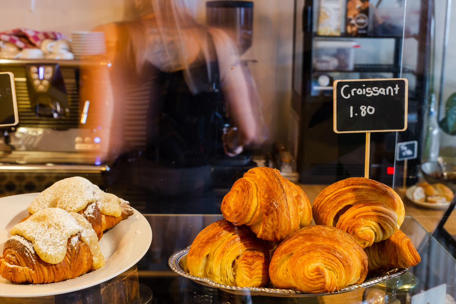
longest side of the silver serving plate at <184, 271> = 0.295 metres.
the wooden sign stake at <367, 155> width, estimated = 0.006 metres.
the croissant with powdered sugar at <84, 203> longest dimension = 0.133 metres.
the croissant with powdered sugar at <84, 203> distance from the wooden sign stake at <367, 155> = 0.418 metres.
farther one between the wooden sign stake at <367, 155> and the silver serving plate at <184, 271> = The wooden sign stake.
